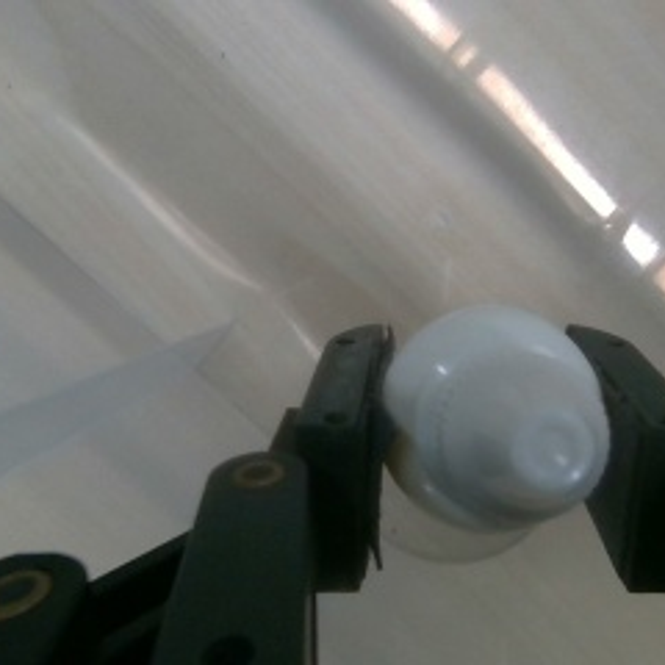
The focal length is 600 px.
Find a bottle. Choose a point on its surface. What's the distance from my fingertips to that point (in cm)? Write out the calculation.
Where the fingertips would meet: at (465, 367), depth: about 11.2 cm
Bottle: at (494, 397), depth: about 7.4 cm
Ahead = object depth - fingertip depth = 7.4 - 11.2 = -3.8 cm
Right of the fingertips: about 0.1 cm
Down from the fingertips: about 0.2 cm
Total distance = sqrt(ahead^2 + right^2 + down^2) = sqrt((-3.8)^2 + 0.1^2 + 0.2^2) = 3.8 cm
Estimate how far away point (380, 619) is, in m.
0.169
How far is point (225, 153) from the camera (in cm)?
14.6
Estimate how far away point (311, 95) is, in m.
0.143
